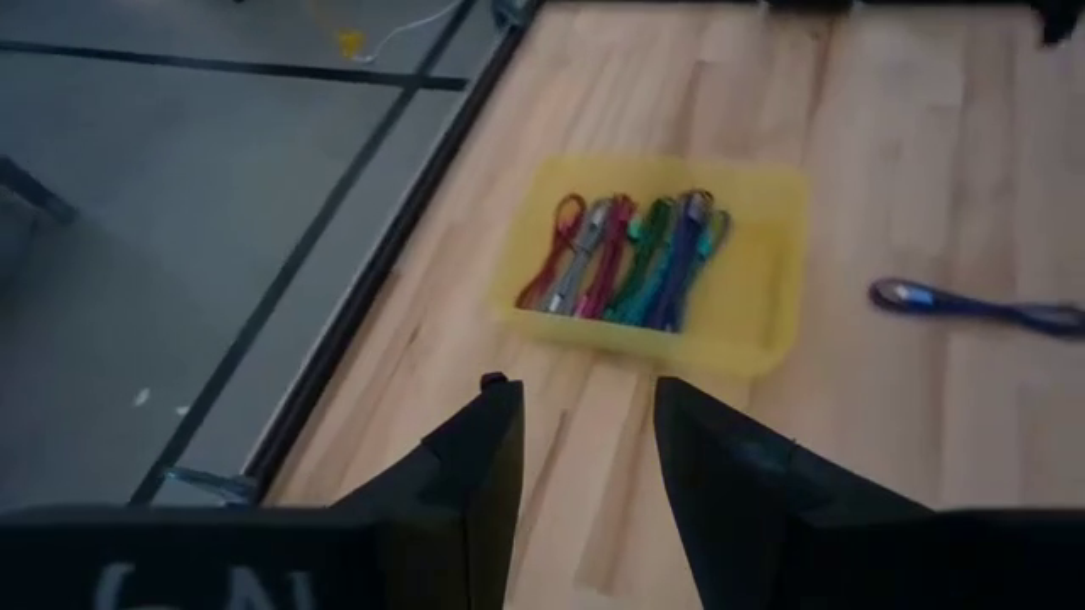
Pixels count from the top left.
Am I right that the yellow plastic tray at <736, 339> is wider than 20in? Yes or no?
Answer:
no
